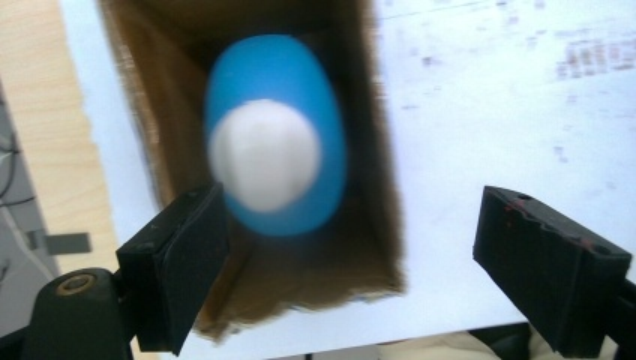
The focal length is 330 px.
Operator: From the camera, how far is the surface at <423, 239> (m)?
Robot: The camera is 0.31 m from the surface at <423, 239>.
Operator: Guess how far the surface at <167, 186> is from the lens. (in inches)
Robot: That's 5 in.
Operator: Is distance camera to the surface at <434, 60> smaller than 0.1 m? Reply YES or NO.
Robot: NO
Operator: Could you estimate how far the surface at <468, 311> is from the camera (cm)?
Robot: 32 cm or so.
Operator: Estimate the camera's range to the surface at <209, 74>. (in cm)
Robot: It's about 22 cm away.
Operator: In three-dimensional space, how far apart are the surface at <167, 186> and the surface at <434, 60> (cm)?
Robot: Looks like 24 cm.
